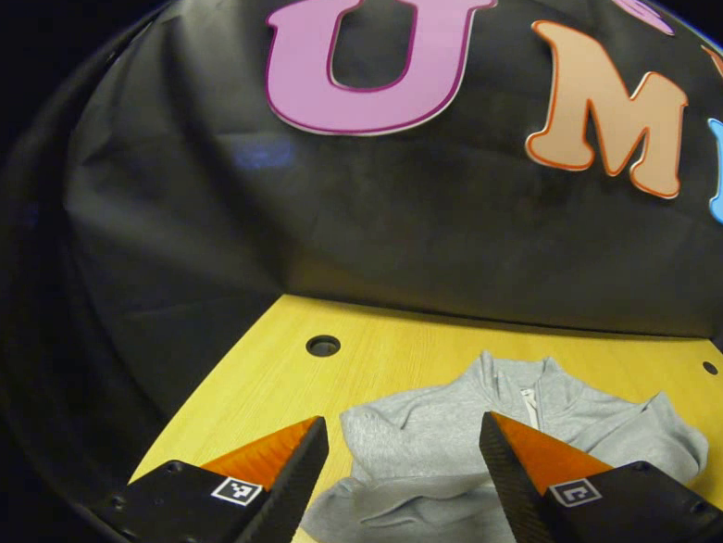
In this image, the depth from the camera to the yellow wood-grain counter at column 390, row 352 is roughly 16.7 inches.
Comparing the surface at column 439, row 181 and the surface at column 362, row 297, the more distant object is the surface at column 362, row 297.
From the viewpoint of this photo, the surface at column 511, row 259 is 15.6 inches away.
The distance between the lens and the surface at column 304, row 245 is 17.4 inches.
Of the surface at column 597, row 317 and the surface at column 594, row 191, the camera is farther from the surface at column 597, row 317.
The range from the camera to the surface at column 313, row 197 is 15.6 inches.
